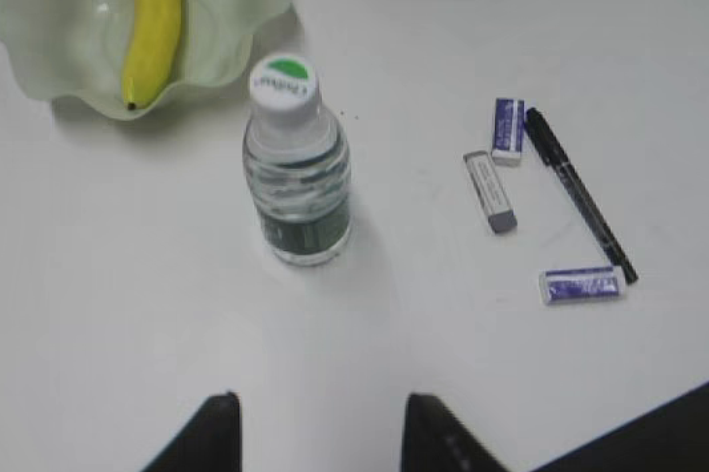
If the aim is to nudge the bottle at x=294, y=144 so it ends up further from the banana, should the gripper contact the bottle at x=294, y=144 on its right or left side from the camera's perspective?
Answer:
left
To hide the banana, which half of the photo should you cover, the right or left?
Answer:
left
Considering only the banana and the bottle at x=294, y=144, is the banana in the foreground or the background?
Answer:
the background
